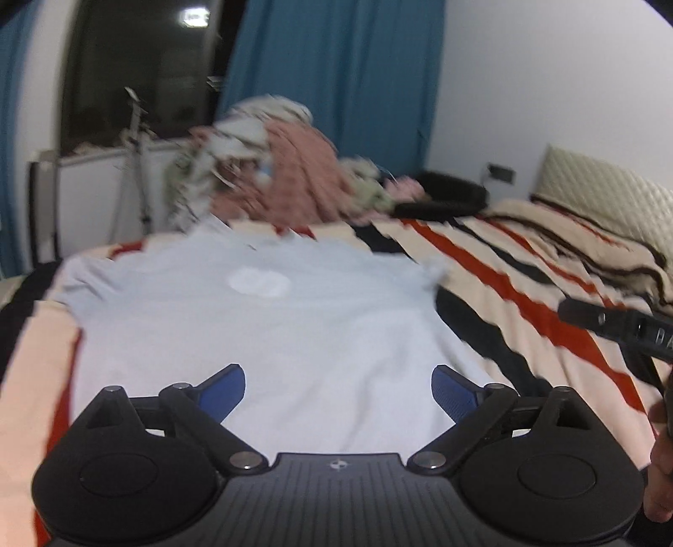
**Locate the pale blue T-shirt with one point. Not visible? Then just say missing.**
(261,328)

**How far are the point at (364,144) and the point at (385,123) from each other? In centimeters, please. Reply in plain English.**
23 cm

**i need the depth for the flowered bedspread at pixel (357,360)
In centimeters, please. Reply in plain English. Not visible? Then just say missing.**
missing

**Quick one: depth of the point at (403,59)? In centimeters, please. Reply in plain English.**
It's roughly 171 cm from the lens.

